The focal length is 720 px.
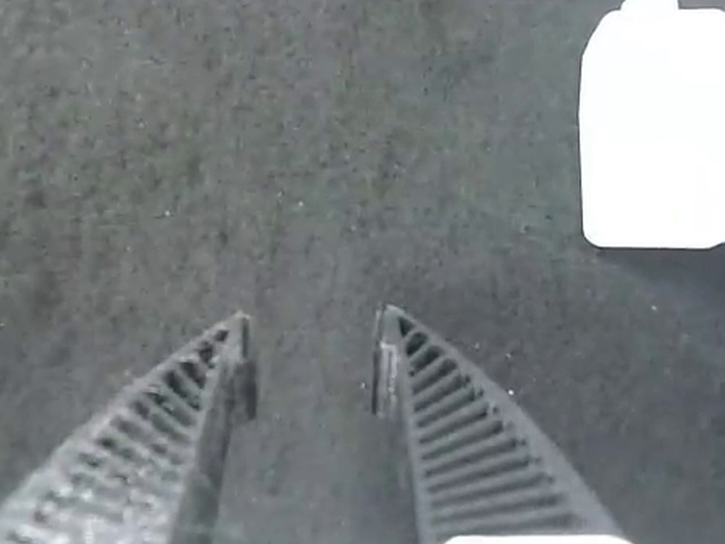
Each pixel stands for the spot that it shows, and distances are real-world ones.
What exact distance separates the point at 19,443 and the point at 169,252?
0.05 meters

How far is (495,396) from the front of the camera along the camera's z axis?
11.0 cm

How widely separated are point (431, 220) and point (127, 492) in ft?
0.31

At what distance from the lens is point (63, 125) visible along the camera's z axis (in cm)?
17.3

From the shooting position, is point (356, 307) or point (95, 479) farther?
point (356, 307)

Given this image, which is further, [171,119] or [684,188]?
[171,119]

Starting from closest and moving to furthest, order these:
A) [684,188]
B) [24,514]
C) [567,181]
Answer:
[24,514] < [684,188] < [567,181]

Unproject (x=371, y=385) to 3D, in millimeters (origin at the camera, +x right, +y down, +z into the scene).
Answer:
(2, 24, 156)

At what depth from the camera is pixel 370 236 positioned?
16.3 cm

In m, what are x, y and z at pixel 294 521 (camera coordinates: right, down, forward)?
(-0.014, 0.052, 0.151)

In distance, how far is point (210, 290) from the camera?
163 millimetres

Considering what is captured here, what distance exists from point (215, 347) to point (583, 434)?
7.9 cm

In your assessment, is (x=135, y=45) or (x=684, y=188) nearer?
(x=684, y=188)

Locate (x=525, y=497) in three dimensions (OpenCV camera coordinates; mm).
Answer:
(20, 28, 92)

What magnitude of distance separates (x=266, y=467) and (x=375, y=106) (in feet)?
0.28

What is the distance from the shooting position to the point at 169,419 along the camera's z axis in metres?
0.10

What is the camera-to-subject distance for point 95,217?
6.61 inches

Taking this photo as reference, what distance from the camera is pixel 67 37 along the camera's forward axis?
7.01 inches

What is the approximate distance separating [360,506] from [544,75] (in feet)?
0.34

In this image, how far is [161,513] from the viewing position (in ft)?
0.29

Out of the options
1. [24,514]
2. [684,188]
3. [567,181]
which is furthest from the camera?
[567,181]

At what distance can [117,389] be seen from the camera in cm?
15.9

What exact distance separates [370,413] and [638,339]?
0.06m
